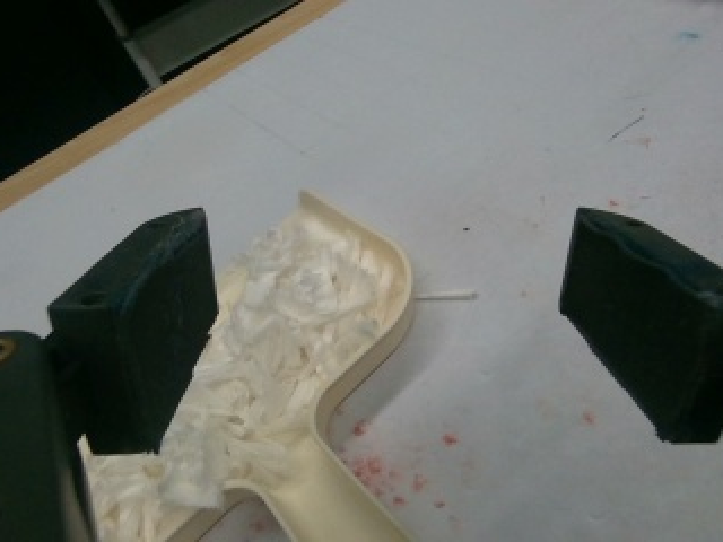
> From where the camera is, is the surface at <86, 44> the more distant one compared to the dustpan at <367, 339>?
yep
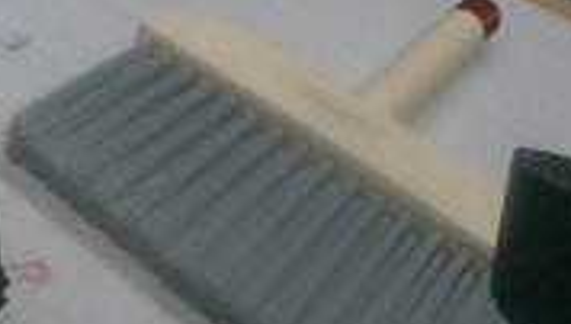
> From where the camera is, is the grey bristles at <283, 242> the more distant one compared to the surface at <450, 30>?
nope
